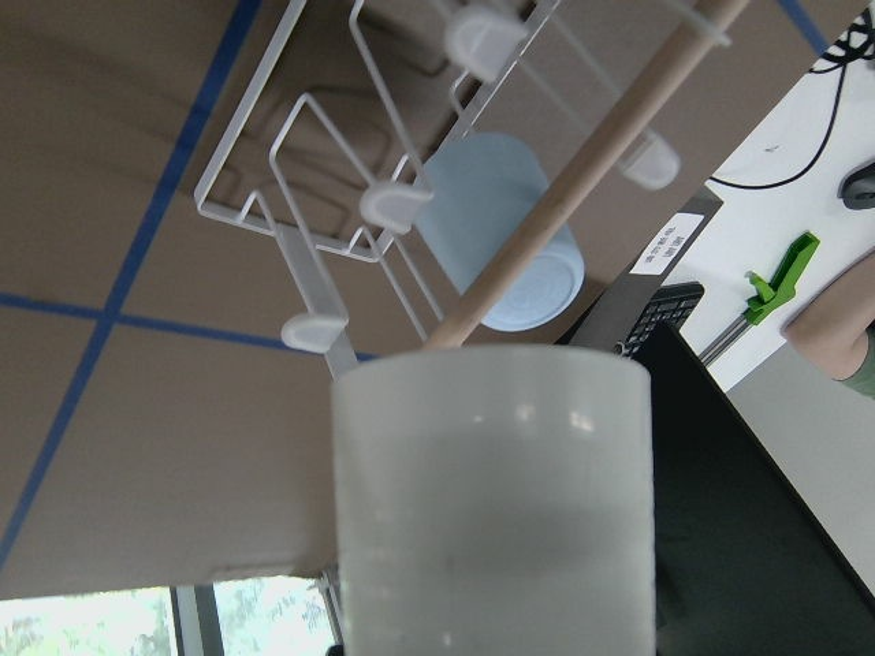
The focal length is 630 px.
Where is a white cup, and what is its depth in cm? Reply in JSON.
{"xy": [494, 465], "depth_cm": 10.7}
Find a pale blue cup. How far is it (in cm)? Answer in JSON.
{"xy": [487, 178], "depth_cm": 29.5}
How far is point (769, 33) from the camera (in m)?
0.452
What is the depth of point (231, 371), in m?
0.492
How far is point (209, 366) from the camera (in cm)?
48.0
